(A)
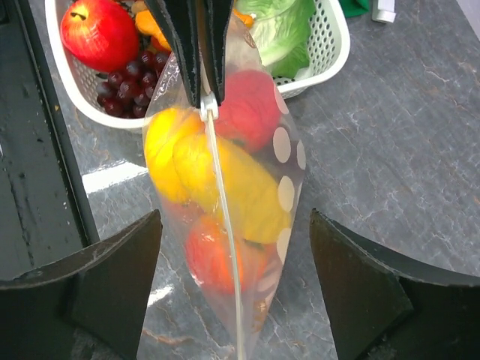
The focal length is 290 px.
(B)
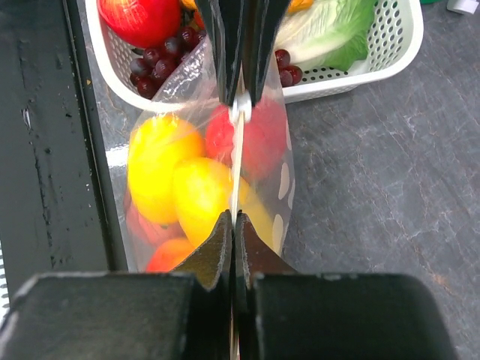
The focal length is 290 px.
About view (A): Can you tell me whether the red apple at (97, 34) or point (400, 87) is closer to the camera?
the red apple at (97, 34)
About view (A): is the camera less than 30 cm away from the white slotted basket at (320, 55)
nope
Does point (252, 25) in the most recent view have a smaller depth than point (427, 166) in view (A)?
yep
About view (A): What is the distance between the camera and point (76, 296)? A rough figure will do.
7 cm
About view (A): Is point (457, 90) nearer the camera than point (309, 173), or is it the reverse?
point (309, 173)
